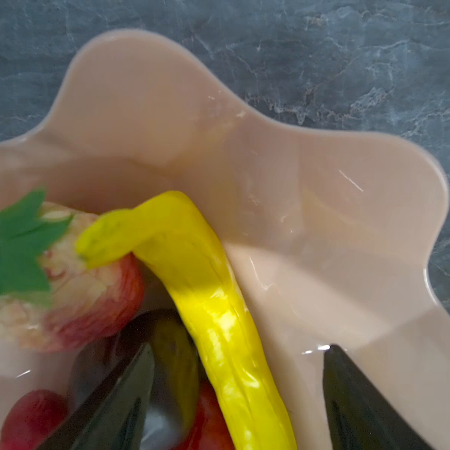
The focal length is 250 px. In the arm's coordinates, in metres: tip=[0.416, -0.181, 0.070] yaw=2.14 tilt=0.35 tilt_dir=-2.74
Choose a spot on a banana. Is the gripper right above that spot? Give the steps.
Banana: pixel (208, 311)
Where the gripper would land: (228, 325)
Gap right in the picture ≈ -0.009 m
Gap up in the picture ≈ 0.008 m
Picture right, in the arm's axes = (cos(yaw), sin(yaw)) = (cos(2.14), sin(2.14)) = (-0.539, 0.842)
Picture up, in the arm's axes = (-sin(yaw), cos(yaw)) = (-0.842, -0.539)
Move = gap right × picture right + gap up × picture up = -0.009 × (-0.539, 0.842) + 0.008 × (-0.842, -0.539) = (-0.002, -0.012) m
New position = tip + move = (0.416, -0.181) + (-0.002, -0.012) = (0.414, -0.193) m
Distance to move = √((-0.002)² + (-0.012)²) = 0.012 m
Lined up (within 0.02 m)? 0.012 < 0.02, so yes
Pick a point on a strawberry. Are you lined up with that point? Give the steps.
Strawberry: pixel (87, 296)
Where the gripper would land: (228, 325)
Gap right in the picture ≈ -0.048 m
Gap up in the picture ≈ 0.029 m
Picture right, in the arm's axes = (cos(yaw), sin(yaw)) = (cos(2.14), sin(2.14)) = (-0.539, 0.842)
Picture up, in the arm's axes = (-sin(yaw), cos(yaw)) = (-0.842, -0.539)
Move = gap right × picture right + gap up × picture up = -0.048 × (-0.539, 0.842) + 0.029 × (-0.842, -0.539) = (0.001, -0.056) m
New position = tip + move = (0.416, -0.181) + (0.001, -0.056) = (0.417, -0.237) m
Distance to move = √(0.001² + (-0.056)²) = 0.056 m
Lined up (within 0.02 m)? 0.056 ≥ 0.02, so no
